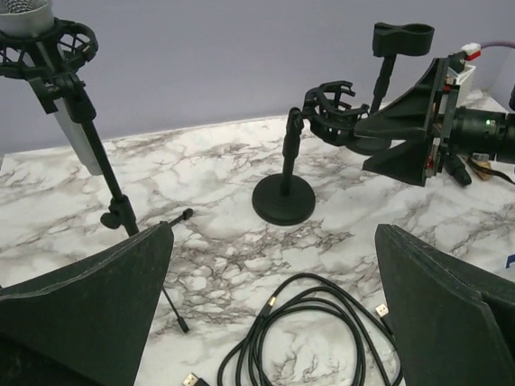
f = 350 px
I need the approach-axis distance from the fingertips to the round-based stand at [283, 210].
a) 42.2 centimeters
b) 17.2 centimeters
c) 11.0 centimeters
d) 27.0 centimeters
d) 27.0 centimeters

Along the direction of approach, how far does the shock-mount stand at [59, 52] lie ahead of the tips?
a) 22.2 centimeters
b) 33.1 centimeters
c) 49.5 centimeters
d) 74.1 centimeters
a) 22.2 centimeters

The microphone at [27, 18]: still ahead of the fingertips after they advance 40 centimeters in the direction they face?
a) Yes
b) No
b) No

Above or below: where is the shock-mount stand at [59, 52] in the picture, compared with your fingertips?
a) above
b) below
a) above

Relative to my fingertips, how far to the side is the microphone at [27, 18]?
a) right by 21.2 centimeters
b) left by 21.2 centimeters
b) left by 21.2 centimeters

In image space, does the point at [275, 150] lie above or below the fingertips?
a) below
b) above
b) above

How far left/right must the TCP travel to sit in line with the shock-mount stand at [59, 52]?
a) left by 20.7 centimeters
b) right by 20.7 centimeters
a) left by 20.7 centimeters

